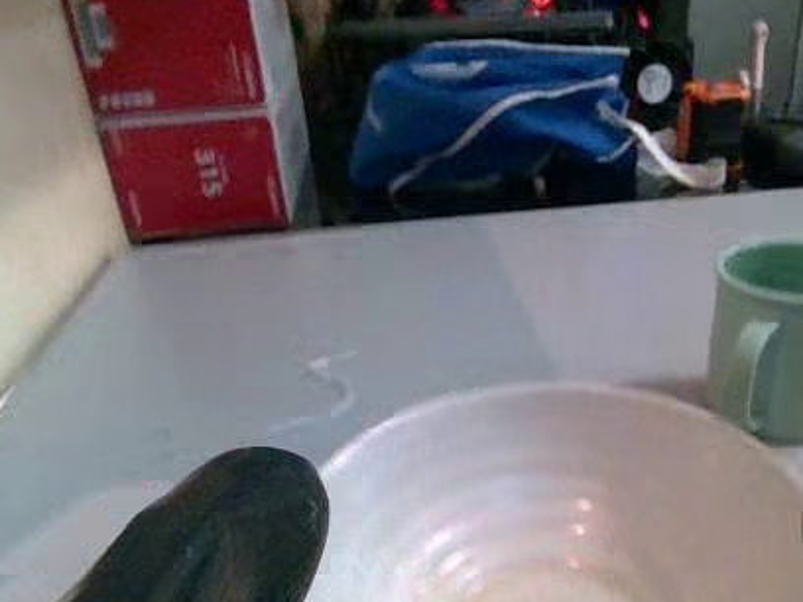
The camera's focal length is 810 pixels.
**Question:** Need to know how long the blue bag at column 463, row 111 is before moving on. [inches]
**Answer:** 10.6 inches

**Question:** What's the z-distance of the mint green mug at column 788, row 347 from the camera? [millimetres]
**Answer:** 357 millimetres

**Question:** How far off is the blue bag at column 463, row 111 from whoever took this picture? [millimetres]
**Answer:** 776 millimetres

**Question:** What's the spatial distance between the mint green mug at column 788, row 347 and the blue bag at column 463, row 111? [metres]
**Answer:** 0.522 metres

